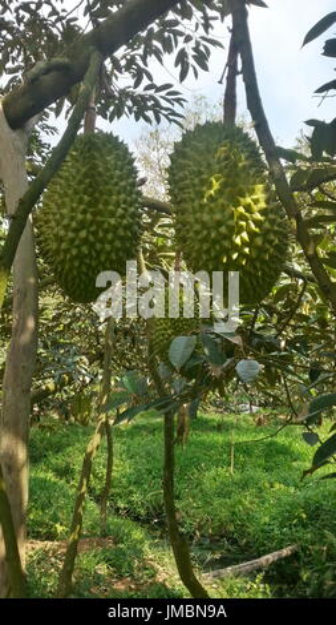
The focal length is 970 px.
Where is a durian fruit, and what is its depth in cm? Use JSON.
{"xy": [227, 209], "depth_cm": 149.8}
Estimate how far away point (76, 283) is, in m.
1.53
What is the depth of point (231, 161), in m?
1.53
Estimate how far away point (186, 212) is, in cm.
153.7
